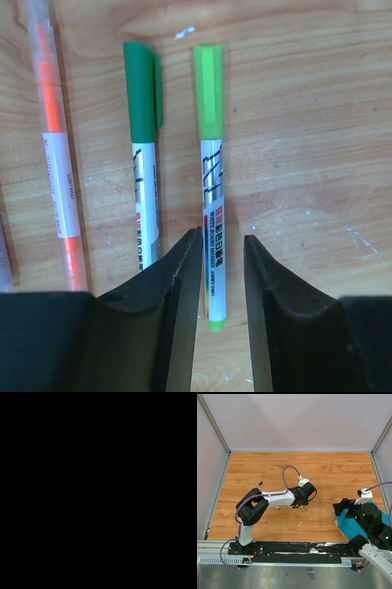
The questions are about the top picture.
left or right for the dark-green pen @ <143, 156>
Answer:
left
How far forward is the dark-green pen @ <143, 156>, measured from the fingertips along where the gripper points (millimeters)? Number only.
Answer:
24
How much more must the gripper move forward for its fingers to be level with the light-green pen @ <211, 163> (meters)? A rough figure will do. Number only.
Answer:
0.03
